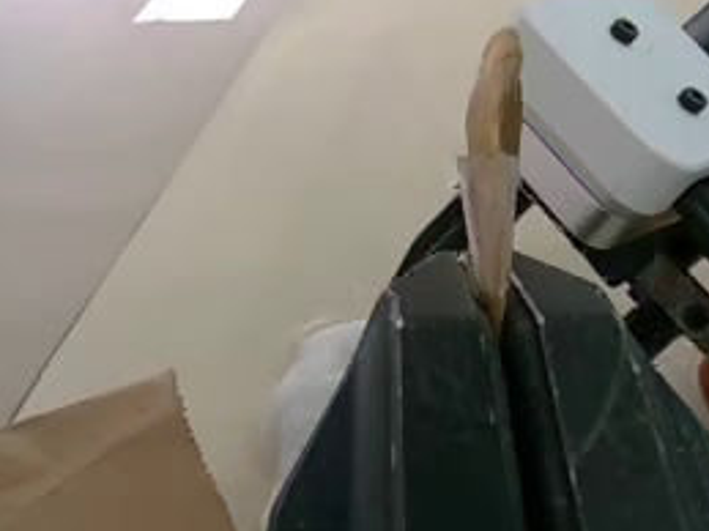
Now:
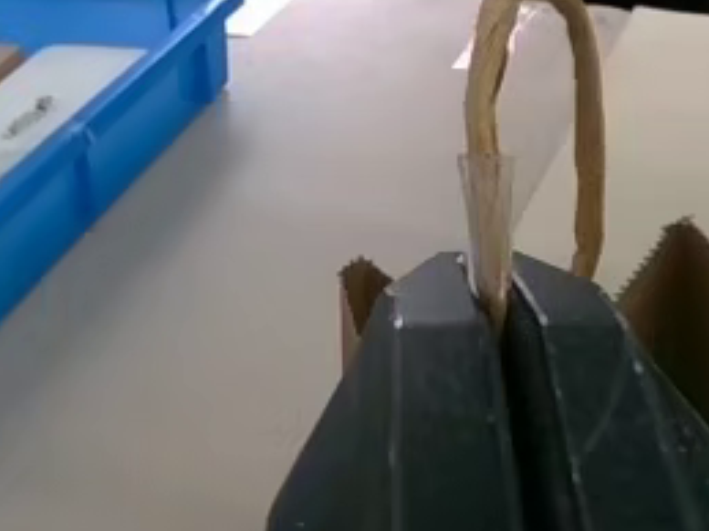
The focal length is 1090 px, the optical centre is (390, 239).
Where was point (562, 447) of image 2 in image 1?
on the gripper
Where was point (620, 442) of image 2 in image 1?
on the gripper
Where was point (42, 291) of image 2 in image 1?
out of view
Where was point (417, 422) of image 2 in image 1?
on the gripper
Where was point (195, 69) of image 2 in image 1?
out of view
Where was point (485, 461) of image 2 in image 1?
on the gripper
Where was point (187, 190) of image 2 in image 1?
out of view
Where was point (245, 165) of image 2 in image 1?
out of view
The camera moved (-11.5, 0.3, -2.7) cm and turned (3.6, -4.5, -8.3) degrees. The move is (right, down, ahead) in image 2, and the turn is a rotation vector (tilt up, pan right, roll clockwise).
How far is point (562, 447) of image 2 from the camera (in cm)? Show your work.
Match in image 1: it moves with the camera, so can't triangulate
Estimated depth ≈ 6.5 cm
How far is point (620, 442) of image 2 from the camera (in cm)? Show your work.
Match in image 1: it moves with the camera, so can't triangulate
Estimated depth ≈ 6.6 cm
